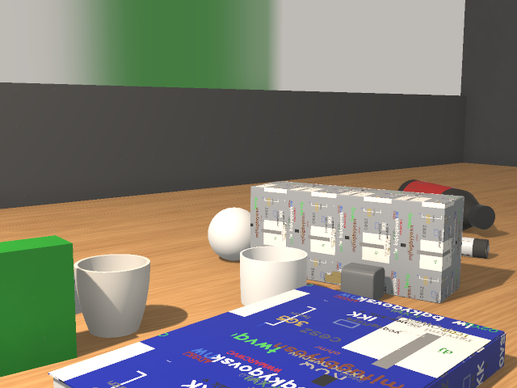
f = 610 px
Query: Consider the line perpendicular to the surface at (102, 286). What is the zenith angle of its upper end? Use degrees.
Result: Around 86 deg
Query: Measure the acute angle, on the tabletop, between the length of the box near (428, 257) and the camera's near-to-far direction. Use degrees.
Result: Around 56 deg
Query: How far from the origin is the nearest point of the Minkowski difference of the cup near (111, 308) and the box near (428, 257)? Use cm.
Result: Around 16.9 centimeters
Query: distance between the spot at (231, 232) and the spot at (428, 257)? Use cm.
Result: Around 20.6 centimeters
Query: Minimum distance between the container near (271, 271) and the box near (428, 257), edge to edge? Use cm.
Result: Around 4.5 centimeters
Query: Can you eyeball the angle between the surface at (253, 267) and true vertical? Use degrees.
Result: Around 1 deg
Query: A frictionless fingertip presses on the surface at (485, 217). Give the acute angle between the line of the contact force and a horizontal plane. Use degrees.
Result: Around 0 deg
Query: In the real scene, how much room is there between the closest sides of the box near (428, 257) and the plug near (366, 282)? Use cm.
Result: Around 0.7 centimeters
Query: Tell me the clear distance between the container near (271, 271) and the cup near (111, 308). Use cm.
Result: Around 8.2 centimeters
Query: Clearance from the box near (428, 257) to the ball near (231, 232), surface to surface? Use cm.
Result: Around 0.9 centimeters
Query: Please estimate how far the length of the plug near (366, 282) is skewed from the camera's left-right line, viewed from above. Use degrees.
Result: Around 34 deg
